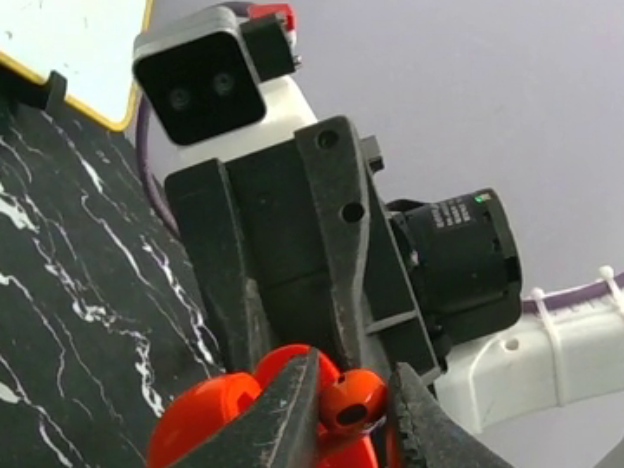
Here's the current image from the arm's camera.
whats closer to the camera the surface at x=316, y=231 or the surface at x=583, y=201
the surface at x=316, y=231

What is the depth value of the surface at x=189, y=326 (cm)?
54.6 centimeters

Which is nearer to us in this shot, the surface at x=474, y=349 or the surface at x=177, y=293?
the surface at x=474, y=349

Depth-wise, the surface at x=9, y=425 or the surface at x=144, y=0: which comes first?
the surface at x=9, y=425

